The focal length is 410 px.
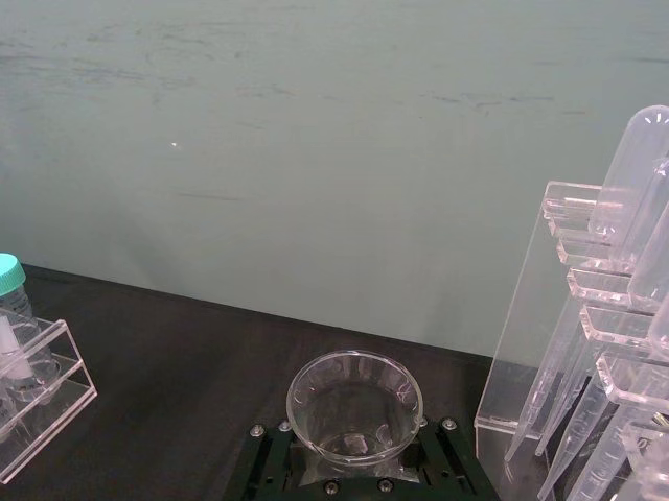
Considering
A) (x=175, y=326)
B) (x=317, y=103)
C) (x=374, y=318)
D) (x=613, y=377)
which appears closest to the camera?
(x=613, y=377)

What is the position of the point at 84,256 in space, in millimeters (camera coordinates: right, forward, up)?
(-529, 870, -10)

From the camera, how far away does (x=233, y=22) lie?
53.4cm

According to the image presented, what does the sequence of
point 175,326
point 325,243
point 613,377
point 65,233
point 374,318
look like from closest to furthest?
point 613,377, point 175,326, point 325,243, point 374,318, point 65,233

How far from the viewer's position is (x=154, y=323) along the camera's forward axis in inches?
15.27

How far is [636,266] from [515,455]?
0.626ft

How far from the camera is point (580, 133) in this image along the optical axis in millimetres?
490

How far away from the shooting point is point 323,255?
70.2cm

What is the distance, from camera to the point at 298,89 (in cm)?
55.8

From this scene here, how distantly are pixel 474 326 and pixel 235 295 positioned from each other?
0.45 m

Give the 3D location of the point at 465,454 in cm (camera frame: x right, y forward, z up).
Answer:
(4.0, 12.2, -6.1)

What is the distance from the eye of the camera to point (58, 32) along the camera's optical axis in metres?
0.61

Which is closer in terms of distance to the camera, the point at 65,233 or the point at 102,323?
the point at 102,323

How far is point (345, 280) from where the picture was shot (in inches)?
28.32

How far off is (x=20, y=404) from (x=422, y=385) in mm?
284

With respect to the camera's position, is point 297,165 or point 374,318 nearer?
point 297,165

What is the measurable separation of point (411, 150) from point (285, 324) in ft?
1.01

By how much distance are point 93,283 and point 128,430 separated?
20.5 cm

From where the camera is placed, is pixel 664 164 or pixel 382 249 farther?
pixel 382 249

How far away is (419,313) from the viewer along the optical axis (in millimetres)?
718

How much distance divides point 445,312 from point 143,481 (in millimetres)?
541

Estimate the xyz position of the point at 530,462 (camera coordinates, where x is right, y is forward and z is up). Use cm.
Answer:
(13.3, 27.5, -14.3)

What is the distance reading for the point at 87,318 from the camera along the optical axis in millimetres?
390
